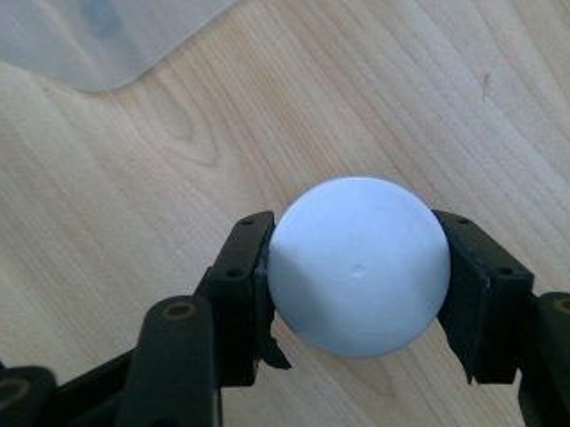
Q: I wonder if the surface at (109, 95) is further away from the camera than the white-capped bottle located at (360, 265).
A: Yes.
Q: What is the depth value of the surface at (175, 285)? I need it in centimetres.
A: 16 cm or so.
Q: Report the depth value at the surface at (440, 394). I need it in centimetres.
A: I'd say 15 cm.
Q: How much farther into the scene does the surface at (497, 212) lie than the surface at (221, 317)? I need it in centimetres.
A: About 7 cm further away.
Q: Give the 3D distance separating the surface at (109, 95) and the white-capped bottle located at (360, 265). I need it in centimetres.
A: Straight line: 12 cm.
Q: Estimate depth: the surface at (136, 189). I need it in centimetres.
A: Roughly 16 cm.
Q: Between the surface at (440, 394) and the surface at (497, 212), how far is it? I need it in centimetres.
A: 8 cm or so.
